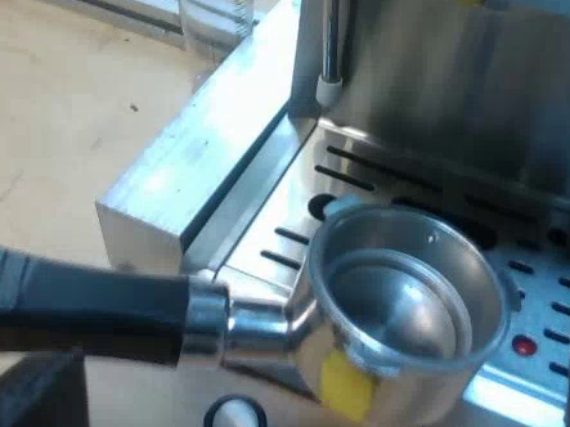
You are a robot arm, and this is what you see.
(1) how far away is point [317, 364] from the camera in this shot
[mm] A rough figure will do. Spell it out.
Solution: Two hundred nineteen millimetres.
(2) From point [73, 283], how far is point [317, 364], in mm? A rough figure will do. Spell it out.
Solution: Seventy-one millimetres.
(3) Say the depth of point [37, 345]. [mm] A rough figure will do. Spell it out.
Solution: Two hundred sixteen millimetres.
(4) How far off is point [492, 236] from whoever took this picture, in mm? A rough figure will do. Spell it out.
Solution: Three hundred eighty-seven millimetres.
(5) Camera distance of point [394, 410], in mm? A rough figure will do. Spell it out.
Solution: Two hundred sixteen millimetres.
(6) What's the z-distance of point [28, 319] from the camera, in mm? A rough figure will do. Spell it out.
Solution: Two hundred eleven millimetres.
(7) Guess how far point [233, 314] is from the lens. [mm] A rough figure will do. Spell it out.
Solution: Two hundred twenty-seven millimetres.
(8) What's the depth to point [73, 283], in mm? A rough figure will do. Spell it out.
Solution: Two hundred eighteen millimetres.
